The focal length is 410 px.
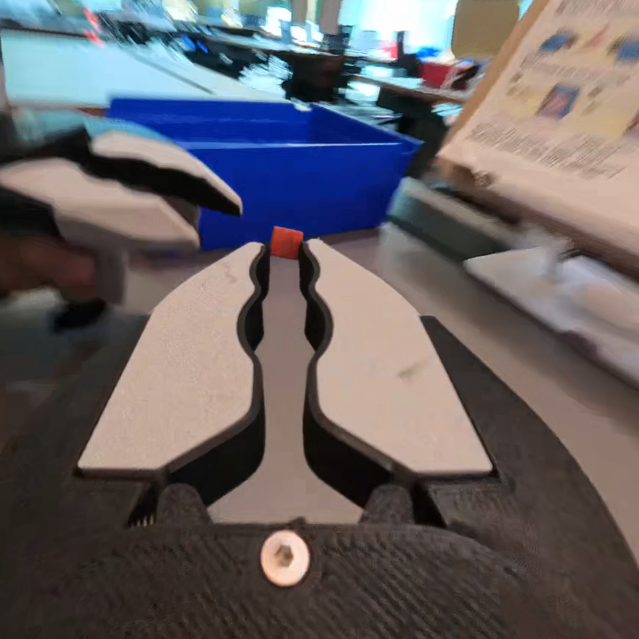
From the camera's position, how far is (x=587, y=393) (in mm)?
317

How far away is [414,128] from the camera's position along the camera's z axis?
2.50 m

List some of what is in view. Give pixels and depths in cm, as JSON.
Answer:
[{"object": "small orange cube", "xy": [285, 241], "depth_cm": 13.7}, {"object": "board", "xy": [615, 79], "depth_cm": 30.2}]

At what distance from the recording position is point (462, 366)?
86 mm

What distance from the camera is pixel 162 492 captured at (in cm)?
6.4

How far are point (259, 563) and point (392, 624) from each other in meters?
0.02

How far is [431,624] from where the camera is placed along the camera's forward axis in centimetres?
5.0

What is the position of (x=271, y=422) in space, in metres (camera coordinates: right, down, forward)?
(-0.029, 0.055, 0.236)

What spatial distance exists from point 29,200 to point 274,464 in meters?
0.16

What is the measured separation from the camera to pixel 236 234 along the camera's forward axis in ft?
1.23

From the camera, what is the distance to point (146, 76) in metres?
0.90

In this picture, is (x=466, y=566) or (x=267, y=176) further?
(x=267, y=176)

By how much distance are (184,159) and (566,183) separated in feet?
0.91

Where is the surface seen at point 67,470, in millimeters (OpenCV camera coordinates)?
(-39, 23, 63)

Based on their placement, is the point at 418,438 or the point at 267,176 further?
the point at 267,176

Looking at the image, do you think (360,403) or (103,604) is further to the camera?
(360,403)

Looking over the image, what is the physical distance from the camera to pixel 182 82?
0.92 m

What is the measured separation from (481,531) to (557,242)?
0.45 metres
